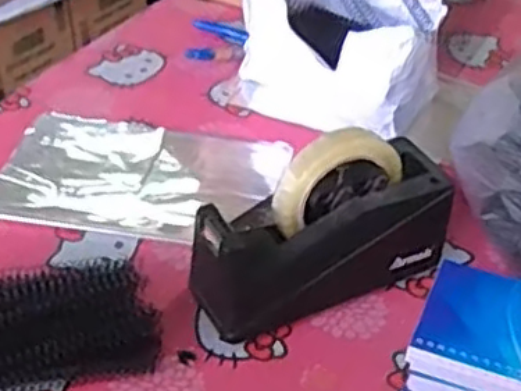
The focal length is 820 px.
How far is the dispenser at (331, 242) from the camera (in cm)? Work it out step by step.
Endpoints: (189, 285), (454, 184)
Real size ≈ 22.0 cm
Apparent size = √((454 - 189)² + (285 - 184)²) = 284 px
Depth = focal length × real size / apparent size = 820 × 22.0 / 284 = 63.5 cm
